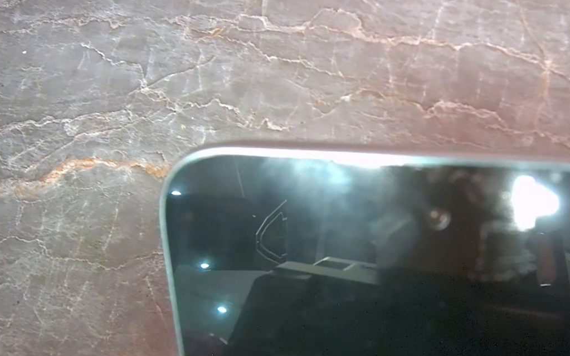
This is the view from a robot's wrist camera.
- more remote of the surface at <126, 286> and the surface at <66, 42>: the surface at <66, 42>
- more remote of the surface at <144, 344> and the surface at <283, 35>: the surface at <283, 35>
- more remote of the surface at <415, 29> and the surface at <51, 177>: the surface at <51, 177>
